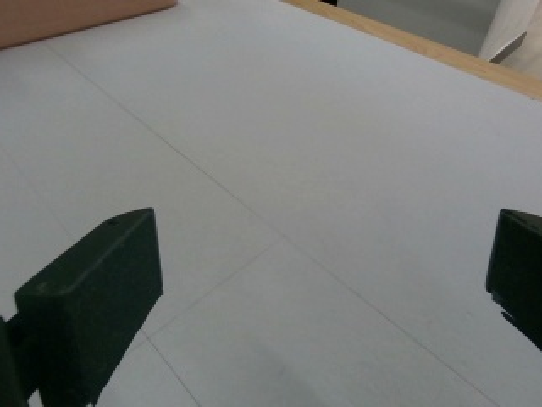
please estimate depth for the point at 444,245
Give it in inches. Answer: about 8.7 in
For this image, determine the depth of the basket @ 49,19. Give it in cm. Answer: about 39.5 cm
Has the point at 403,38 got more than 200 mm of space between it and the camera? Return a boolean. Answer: true
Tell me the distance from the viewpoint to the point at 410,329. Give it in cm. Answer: about 18.3 cm
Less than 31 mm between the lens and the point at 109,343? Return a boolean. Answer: false
